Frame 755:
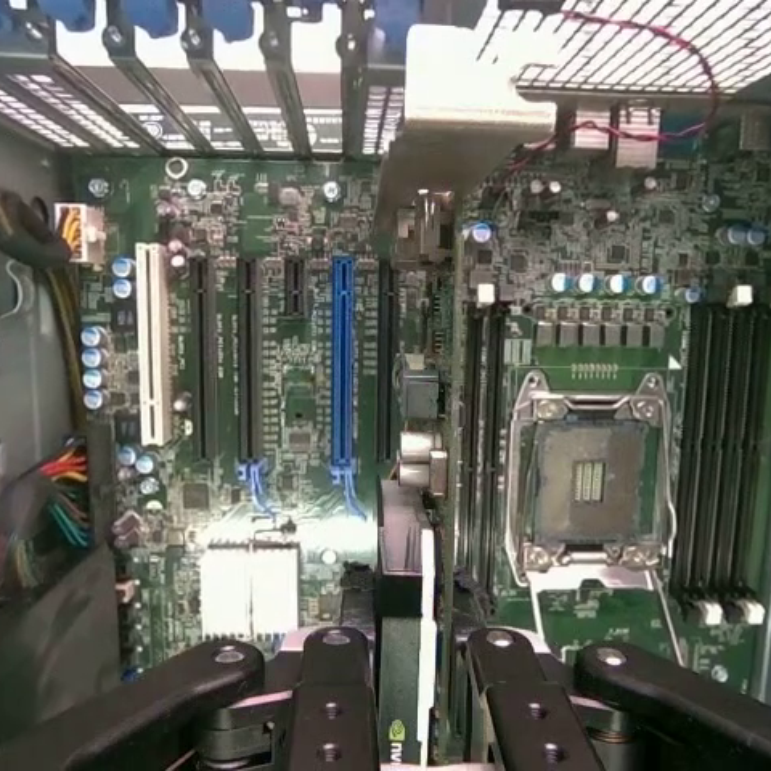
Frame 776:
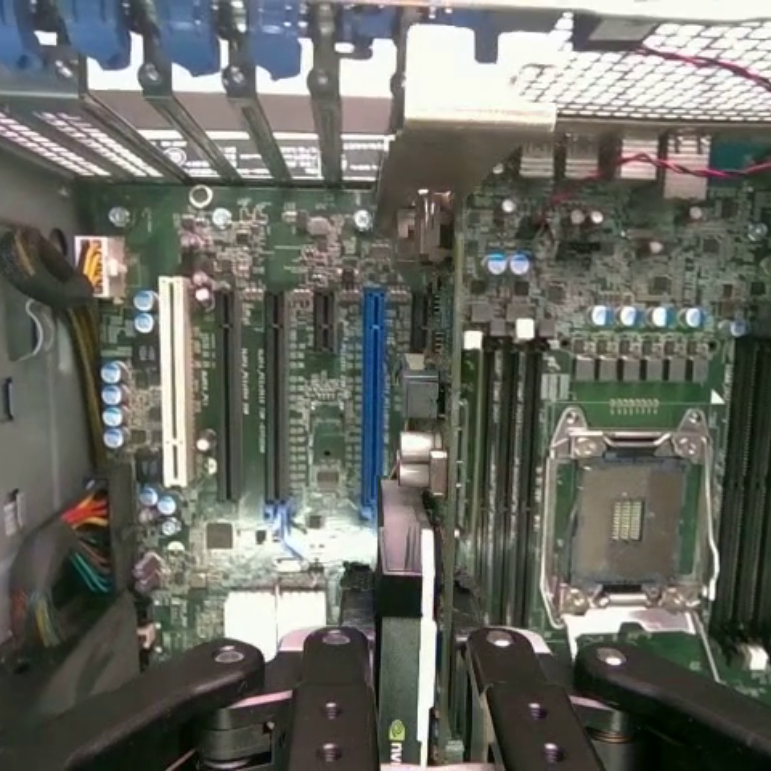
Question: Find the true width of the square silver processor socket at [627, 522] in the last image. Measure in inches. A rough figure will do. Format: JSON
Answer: {"value_in": 3}

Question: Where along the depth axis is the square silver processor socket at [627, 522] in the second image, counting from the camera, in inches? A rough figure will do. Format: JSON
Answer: {"value_in": 11}

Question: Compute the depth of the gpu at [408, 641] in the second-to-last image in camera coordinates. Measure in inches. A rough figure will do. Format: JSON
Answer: {"value_in": 5}

